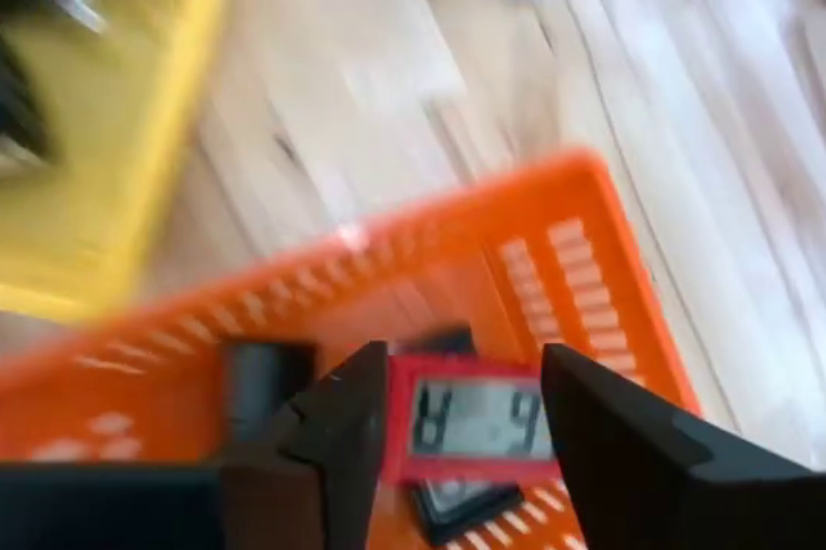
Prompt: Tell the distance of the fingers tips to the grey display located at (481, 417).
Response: About 4.4 centimetres

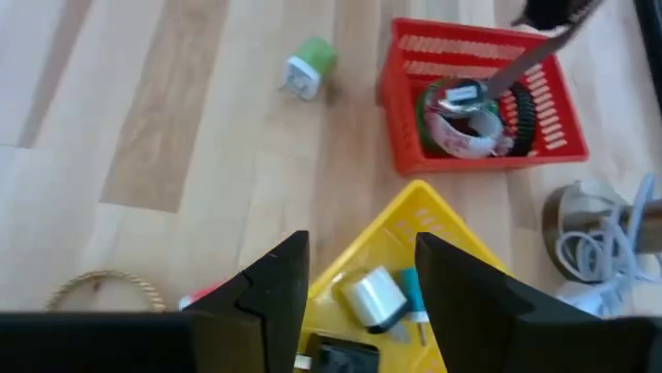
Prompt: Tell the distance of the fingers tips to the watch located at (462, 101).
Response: About 19.0 centimetres

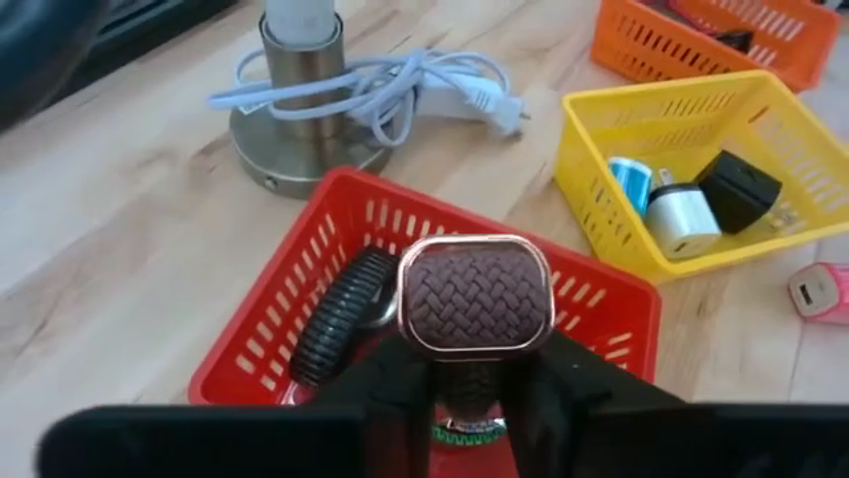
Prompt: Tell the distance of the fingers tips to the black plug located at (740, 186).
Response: About 22.7 centimetres

